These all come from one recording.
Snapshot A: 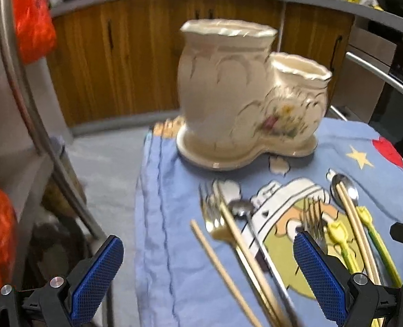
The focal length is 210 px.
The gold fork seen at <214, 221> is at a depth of 19.2 cm.
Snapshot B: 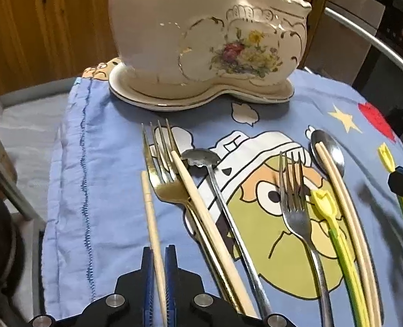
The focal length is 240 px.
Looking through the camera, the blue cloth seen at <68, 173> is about 14.1 cm away.
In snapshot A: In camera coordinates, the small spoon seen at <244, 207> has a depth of 20.4 cm.
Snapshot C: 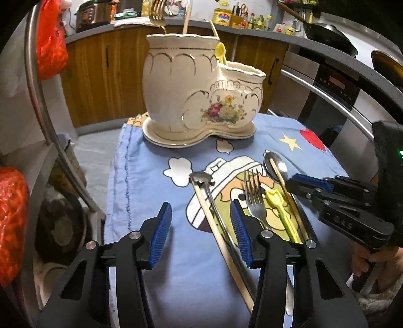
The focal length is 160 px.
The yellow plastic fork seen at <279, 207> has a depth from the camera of 16.7 cm.
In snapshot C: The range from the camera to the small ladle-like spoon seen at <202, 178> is 18.8 cm.
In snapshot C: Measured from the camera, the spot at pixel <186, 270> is 11.4 cm away.
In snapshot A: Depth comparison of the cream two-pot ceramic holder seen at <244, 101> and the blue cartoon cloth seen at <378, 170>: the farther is the blue cartoon cloth.
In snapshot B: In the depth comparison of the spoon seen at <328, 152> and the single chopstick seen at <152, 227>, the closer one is the single chopstick.
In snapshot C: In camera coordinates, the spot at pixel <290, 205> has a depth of 17.7 cm.
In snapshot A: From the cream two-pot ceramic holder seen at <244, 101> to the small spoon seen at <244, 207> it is 10.2 cm.
